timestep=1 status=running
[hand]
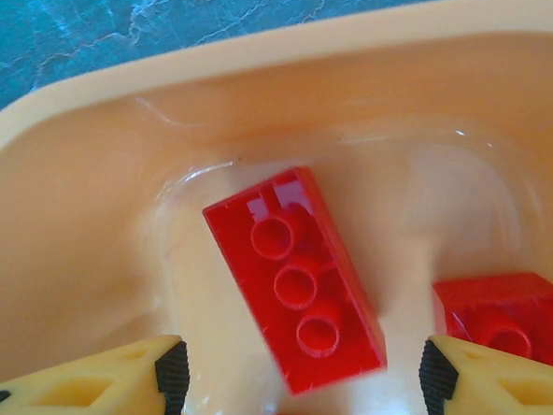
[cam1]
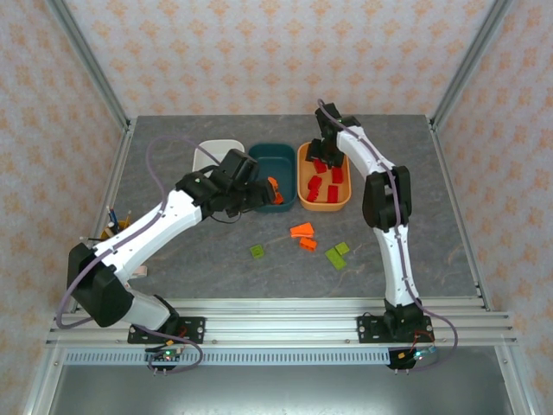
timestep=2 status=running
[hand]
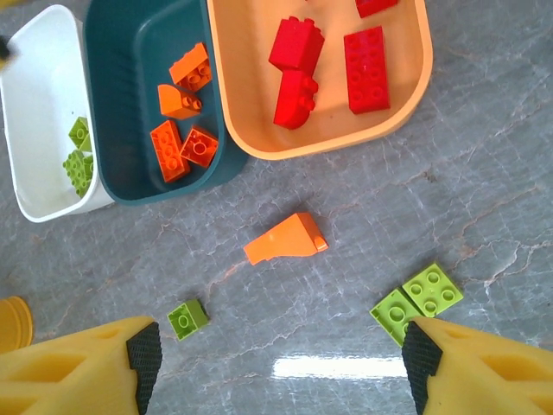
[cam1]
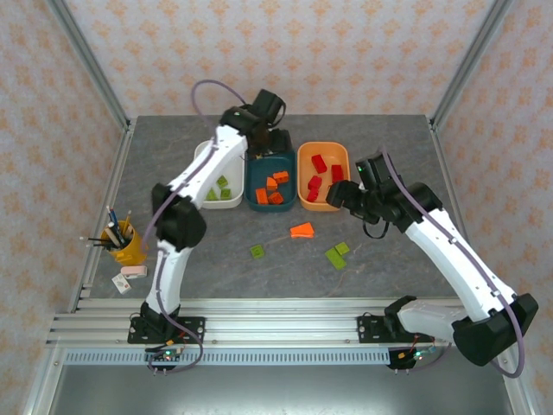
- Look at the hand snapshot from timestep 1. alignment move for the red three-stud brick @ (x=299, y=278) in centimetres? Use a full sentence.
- To aim the arm at the red three-stud brick @ (x=299, y=278), jog it 0.1 centimetres left and 0.9 centimetres up.
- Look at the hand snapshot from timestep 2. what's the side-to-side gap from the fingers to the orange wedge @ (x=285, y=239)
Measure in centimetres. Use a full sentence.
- To be in line with the orange wedge @ (x=285, y=239), the fingertips should slide 0.4 centimetres right.
